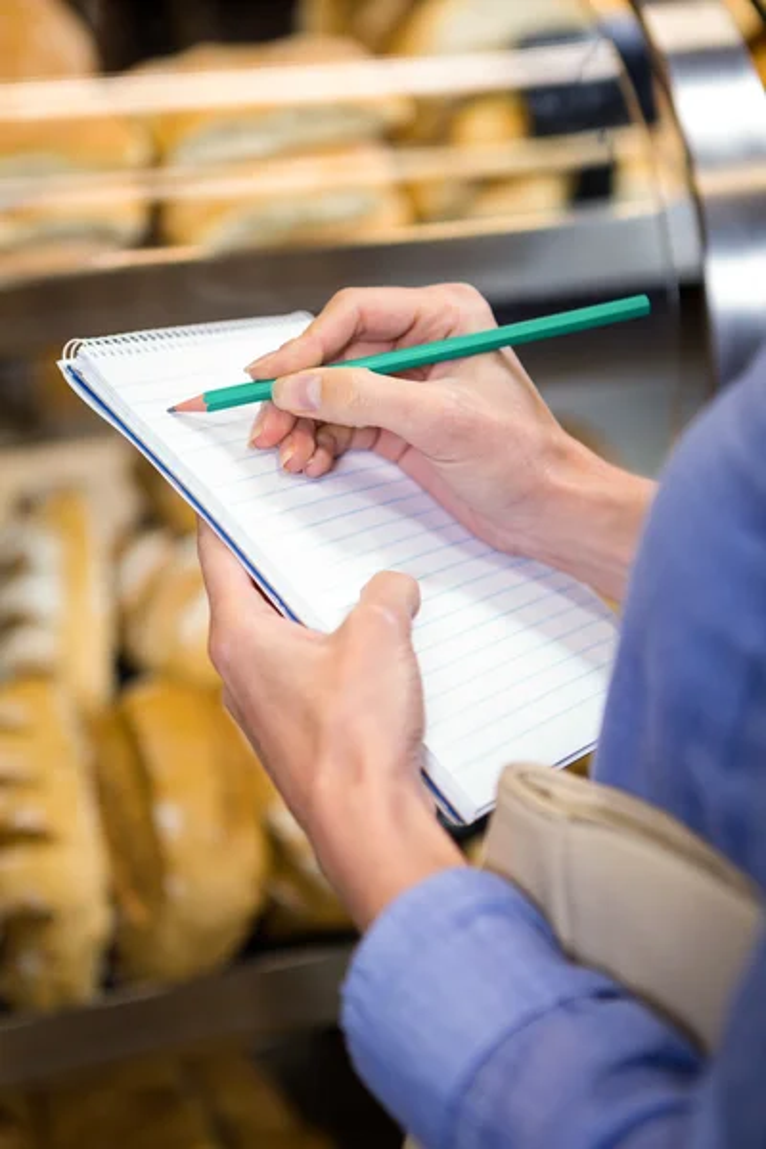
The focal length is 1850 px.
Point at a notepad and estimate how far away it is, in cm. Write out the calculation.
Location: (353, 533)
Edges: (73, 341), (590, 743)
Span in pixels = √((590 - 73)² + (743 - 341)²) = 655 px
Real span ≈ 22.0 cm
Distance = focal length · real span / span in pixels = 1850 · 22.0 / 655 = 62.1 cm
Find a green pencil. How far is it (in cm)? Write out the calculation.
Location: (441, 349)
Edges: (173, 410), (648, 303)
Span in pixels = √((648 - 173)² + (410 - 303)²) = 487 px
Real span ≈ 17.1 cm
Distance = focal length · real span / span in pixels = 1850 · 17.1 / 487 = 65.0 cm
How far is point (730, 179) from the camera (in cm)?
87.6
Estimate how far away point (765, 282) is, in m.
0.87
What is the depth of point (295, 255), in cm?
86.9
